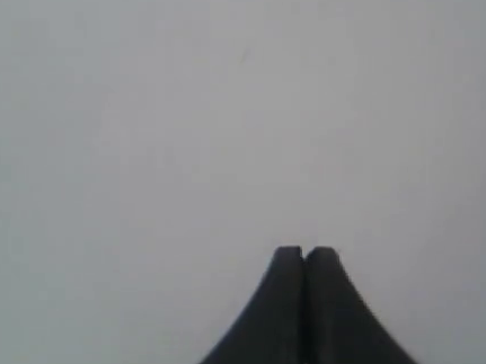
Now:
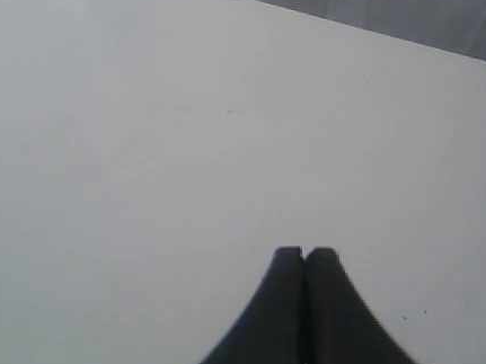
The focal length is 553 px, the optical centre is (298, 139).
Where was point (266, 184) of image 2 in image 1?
[264, 217]
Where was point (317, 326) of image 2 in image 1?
on the gripper
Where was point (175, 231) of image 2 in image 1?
[139, 279]
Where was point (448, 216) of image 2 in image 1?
[473, 299]
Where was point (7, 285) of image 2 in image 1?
out of view
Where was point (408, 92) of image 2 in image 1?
[457, 91]
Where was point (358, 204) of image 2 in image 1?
[370, 265]
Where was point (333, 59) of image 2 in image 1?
[376, 22]
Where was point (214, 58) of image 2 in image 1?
out of view
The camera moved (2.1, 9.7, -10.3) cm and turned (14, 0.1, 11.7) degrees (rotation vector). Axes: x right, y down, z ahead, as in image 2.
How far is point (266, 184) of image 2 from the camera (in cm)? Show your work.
Same point in image 1: (264, 217)
Lens distortion: small
Without the rotation = (264, 217) rotated by (-14, -0.1, -11.7) degrees = (293, 368)
Parallax in y = 368 - 184 = 184 px
Pixels from centre = 368 - 139 = 229 px
Depth = (focal length * move down - pixels from centre * move ahead) / parallax = (553 * 9.7 - 229 * (-10.3)) / 184 = (5364.1 - (-2358.7)) / 184 = 7722.8 / 184 = 42.0 cm
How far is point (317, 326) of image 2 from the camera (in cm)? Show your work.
Same point in image 1: it moves with the camera, so can't triangulate
Depth ≈ 8.6 cm
